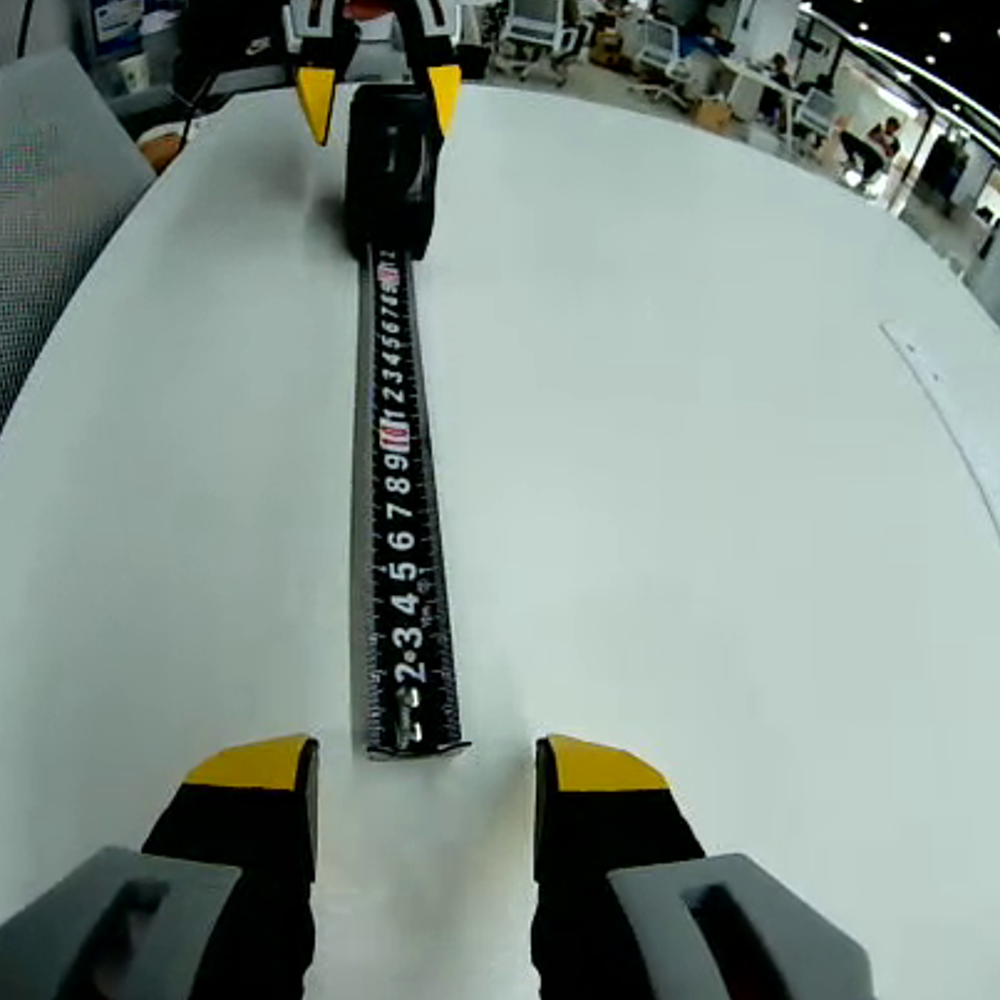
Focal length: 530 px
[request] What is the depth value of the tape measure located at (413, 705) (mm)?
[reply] 124 mm
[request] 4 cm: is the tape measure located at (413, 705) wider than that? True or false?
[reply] False
